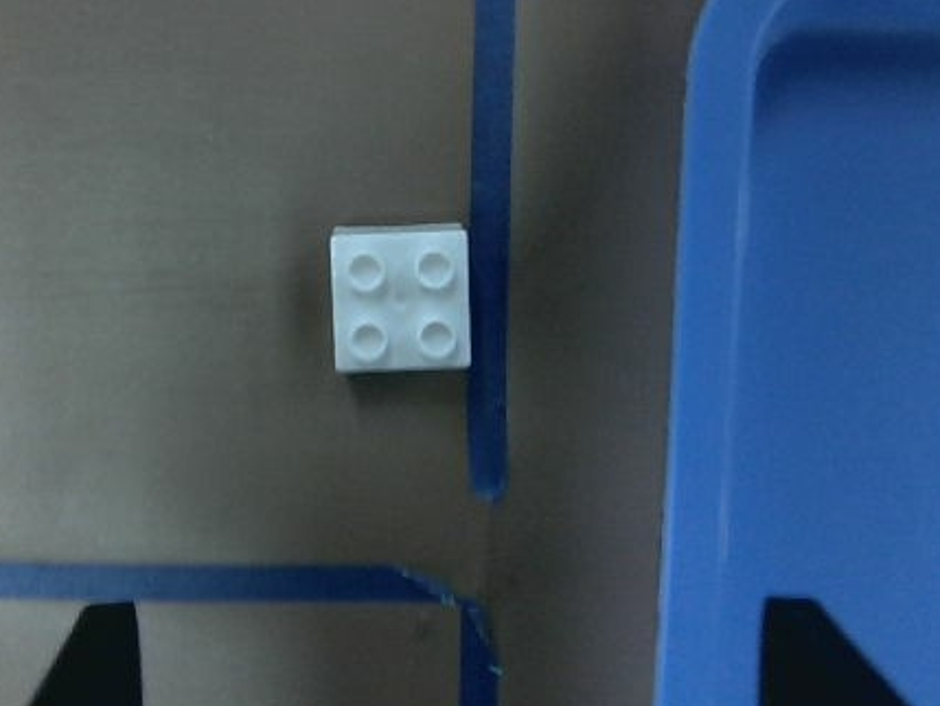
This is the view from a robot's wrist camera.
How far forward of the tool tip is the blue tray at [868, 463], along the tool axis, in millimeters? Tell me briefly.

84 millimetres along the approach axis.

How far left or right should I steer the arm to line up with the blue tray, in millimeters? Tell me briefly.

Probably 107 millimetres right.

